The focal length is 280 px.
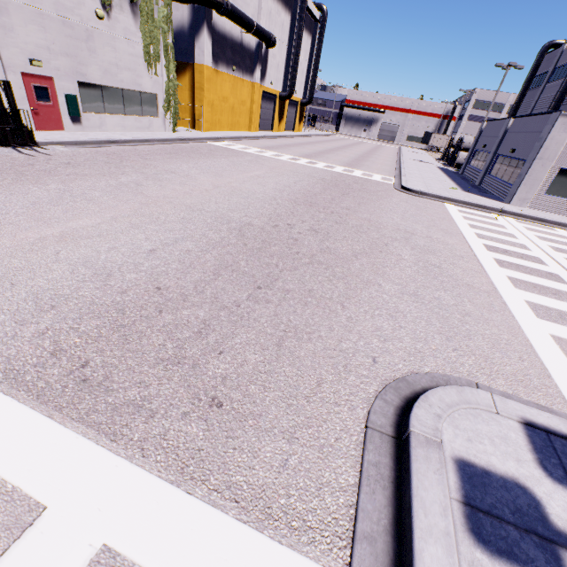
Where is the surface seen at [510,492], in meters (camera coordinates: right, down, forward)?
(2.14, 1.96, 2.67)

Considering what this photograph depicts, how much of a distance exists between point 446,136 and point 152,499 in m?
87.9

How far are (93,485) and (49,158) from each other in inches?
528

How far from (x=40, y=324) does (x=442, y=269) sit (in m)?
8.58

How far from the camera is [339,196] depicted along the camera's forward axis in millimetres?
13344

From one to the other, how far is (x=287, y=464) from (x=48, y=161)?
13588mm

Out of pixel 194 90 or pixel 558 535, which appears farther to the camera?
pixel 194 90

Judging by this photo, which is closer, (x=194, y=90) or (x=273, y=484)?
(x=273, y=484)

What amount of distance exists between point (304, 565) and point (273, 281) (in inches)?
167

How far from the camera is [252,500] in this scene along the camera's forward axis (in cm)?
252

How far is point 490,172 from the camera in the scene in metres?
22.8

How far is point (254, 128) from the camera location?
34.5m

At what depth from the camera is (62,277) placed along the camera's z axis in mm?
4832

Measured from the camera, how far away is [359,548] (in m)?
2.29

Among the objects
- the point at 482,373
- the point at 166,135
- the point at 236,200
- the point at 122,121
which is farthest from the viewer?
the point at 166,135

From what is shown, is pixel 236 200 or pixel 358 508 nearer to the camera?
pixel 358 508

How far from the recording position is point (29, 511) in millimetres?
2232

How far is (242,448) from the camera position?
2889mm

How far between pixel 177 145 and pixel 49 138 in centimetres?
720

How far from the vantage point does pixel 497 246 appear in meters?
10.3

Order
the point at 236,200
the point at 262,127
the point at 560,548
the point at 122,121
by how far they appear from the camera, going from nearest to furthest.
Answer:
the point at 560,548 < the point at 236,200 < the point at 122,121 < the point at 262,127

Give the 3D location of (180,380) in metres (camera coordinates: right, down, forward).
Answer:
(-1.26, 1.18, 3.46)

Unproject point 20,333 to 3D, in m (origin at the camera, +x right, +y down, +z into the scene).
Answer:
(-3.42, 0.65, 3.70)
